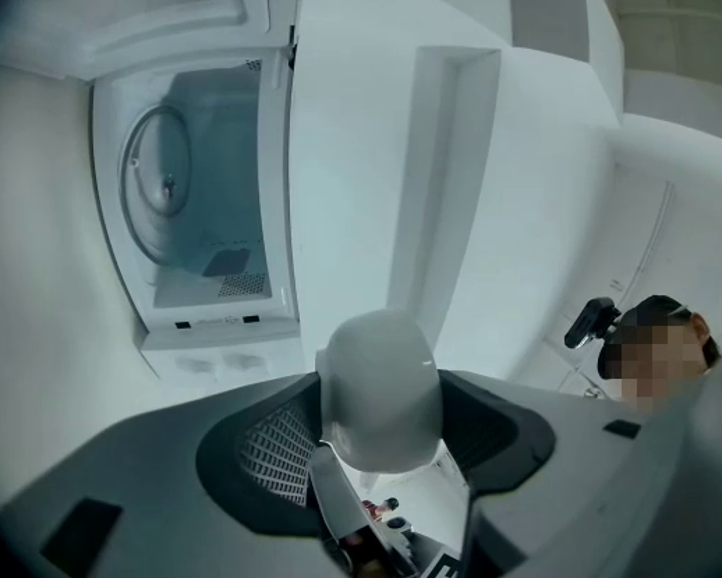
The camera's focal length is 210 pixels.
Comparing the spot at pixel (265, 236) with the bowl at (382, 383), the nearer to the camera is the bowl at (382, 383).
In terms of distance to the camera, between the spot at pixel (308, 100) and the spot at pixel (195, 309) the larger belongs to the spot at pixel (308, 100).
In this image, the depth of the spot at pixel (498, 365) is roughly 51.2 inches.
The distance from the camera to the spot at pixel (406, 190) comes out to 21.7 inches.
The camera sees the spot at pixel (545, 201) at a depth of 22.4 inches.
